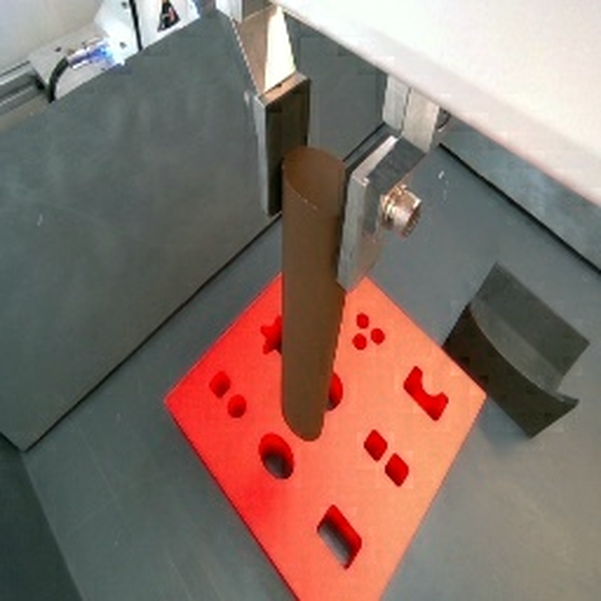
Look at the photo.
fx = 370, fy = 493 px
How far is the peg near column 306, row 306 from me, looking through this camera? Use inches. 6.8
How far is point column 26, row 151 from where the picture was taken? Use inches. 13.9
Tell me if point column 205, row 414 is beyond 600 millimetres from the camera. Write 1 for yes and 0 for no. 0
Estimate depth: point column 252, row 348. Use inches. 15.0
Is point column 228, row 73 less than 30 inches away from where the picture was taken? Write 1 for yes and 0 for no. 1
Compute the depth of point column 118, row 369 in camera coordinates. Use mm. 421
